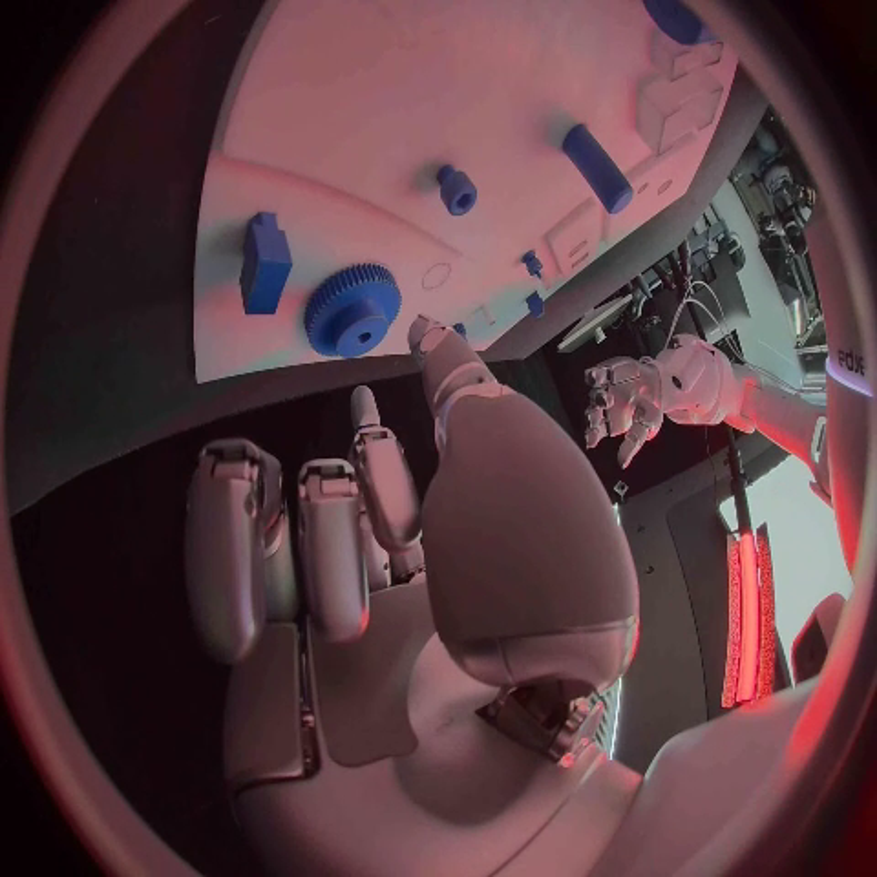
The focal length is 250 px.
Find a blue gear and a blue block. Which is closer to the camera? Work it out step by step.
Blue gear: at (351, 307), depth ≈ 12.8 cm
Blue block: at (265, 262), depth ≈ 6.3 cm
Depths: 6.3 < 12.8
Closer: blue block
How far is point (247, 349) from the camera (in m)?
0.13
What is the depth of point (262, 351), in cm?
13.6
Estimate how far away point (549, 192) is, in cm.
12.2
